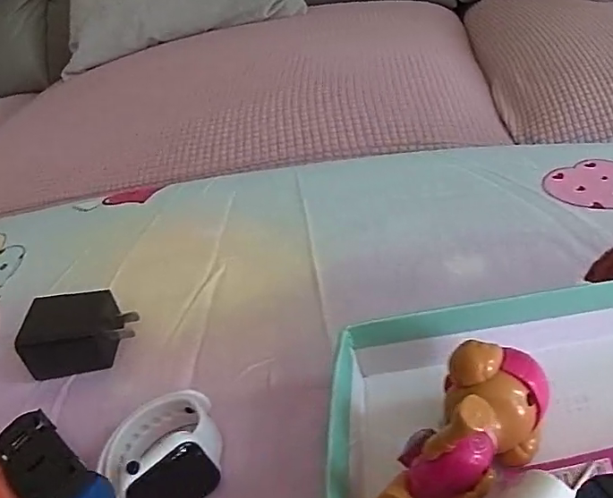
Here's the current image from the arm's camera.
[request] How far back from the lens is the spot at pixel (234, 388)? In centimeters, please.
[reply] The spot at pixel (234, 388) sits about 24.6 cm away.
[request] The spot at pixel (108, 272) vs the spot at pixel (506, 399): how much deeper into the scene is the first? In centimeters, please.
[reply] 17.5 cm, approximately.
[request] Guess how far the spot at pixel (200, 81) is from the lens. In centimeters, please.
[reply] Approximately 60.9 cm.
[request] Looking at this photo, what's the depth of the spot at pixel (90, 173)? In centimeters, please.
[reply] About 50.0 cm from the camera.
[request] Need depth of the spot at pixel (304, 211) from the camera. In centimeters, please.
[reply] Roughly 34.3 cm.
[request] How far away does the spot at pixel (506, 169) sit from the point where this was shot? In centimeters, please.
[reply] 33.6 cm.
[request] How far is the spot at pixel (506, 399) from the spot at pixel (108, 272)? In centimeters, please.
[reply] approx 26.3 cm
